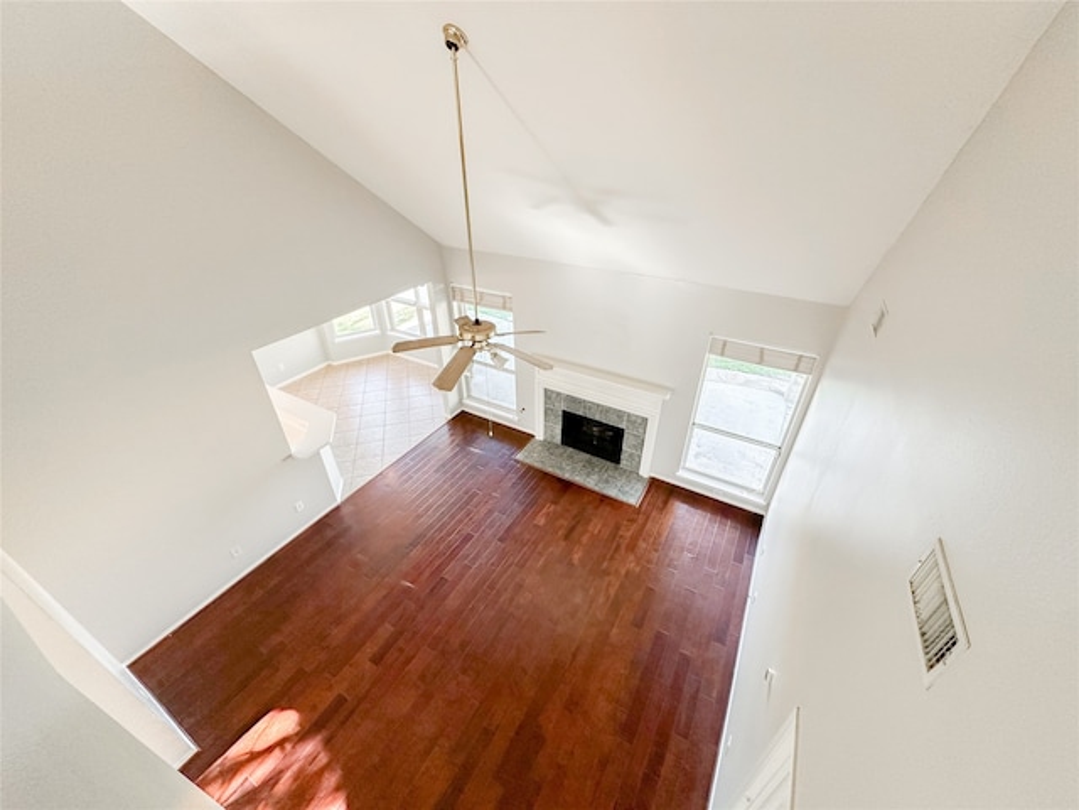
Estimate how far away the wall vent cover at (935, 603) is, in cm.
96.7
